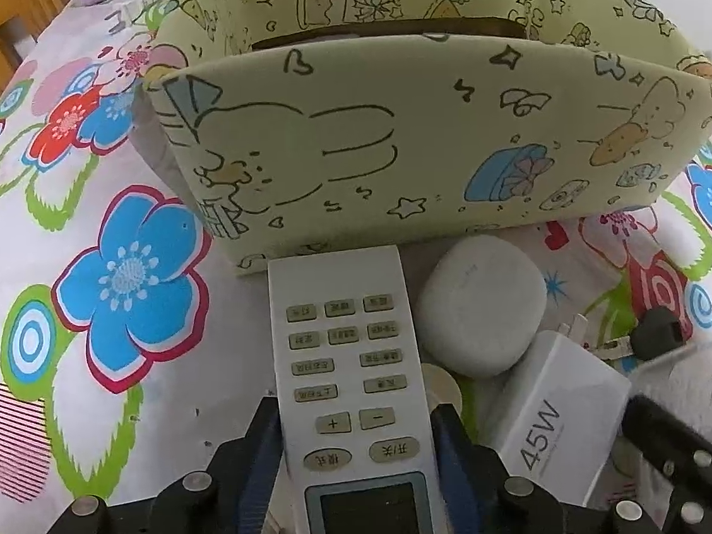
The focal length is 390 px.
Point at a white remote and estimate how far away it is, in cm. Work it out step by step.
Position in the image: (358, 448)
Opposite edges: (285, 446), (430, 426)
Size in the image = √((430 − 285)² + (446 − 426)²) = 146 px
Actual size ≈ 4.2 cm
Depth = focal length × actual size ÷ size in the image = 390 × 4.2 ÷ 146 = 11.2 cm
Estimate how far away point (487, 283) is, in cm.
13.7
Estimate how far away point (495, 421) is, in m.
0.126
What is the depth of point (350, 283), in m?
0.120
